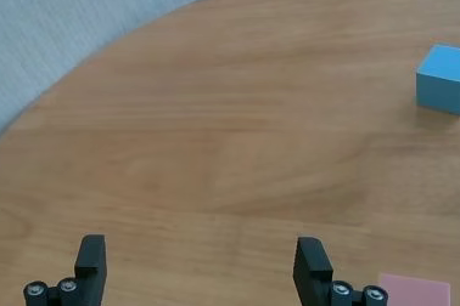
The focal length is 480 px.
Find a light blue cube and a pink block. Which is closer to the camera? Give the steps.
Light blue cube: pixel (450, 71), depth ≈ 29.9 cm
Pink block: pixel (418, 301), depth ≈ 21.3 cm
Compare the depths: 21.3 < 29.9
Answer: pink block
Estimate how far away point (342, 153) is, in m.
0.323
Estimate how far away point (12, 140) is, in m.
0.470
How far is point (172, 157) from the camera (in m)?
0.377
